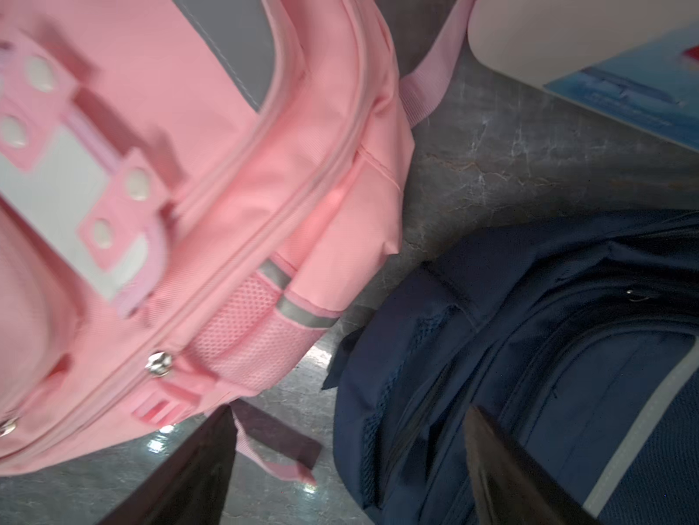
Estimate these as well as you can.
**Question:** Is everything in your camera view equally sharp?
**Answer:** No, the gripper tips are blurry.

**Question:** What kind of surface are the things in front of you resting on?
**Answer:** A dark grey, scuffed, slightly shiny surface.

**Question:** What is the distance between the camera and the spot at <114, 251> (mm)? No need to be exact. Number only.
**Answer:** 127

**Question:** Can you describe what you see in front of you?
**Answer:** A pink backpack fills the left side of the view, and a dark navy backpack lies at the lower right. Part of a pale object with a blue picture on it shows in the top right corner. The dark tips of my gripper reach in from the bottom edge.

